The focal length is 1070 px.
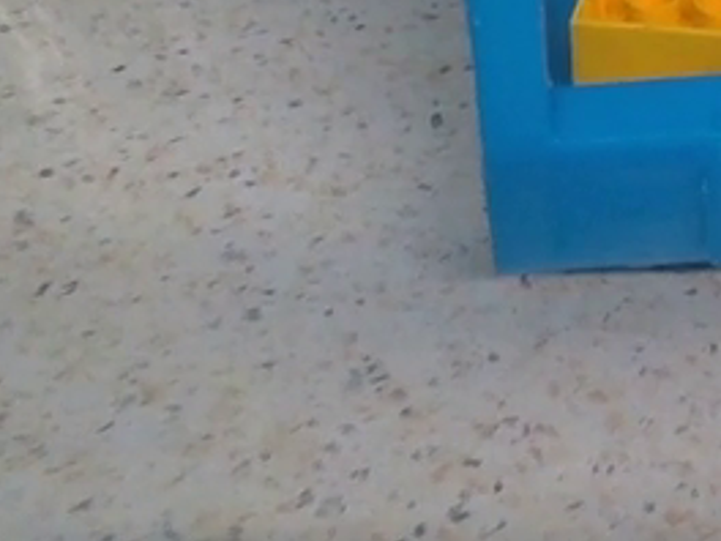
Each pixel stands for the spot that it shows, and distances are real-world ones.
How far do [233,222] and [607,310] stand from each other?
0.092 meters

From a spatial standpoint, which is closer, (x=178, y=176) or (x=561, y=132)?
(x=561, y=132)

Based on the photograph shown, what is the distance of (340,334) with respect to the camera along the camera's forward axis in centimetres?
23.1

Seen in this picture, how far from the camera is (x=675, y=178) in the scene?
0.179 metres

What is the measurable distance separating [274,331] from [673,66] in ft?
0.351

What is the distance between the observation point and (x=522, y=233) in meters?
0.193

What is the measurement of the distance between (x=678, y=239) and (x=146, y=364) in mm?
117

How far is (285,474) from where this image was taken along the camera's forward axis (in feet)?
0.691

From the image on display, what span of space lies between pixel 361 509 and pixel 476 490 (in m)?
0.022

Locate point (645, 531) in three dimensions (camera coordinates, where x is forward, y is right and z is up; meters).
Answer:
(0.187, 0.052, -0.048)

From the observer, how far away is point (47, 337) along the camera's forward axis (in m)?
0.247

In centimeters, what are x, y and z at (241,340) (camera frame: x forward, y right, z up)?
(23.6, -2.5, -1.6)

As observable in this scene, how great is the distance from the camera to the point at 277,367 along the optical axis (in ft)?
0.751

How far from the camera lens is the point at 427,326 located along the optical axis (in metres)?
0.228

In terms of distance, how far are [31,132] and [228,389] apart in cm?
10.8

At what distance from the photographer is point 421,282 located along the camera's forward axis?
23.6 cm

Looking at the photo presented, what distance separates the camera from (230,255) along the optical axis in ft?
0.831

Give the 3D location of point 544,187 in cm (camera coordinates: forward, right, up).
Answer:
(18.3, 3.2, 1.4)

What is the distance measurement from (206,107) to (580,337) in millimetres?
124
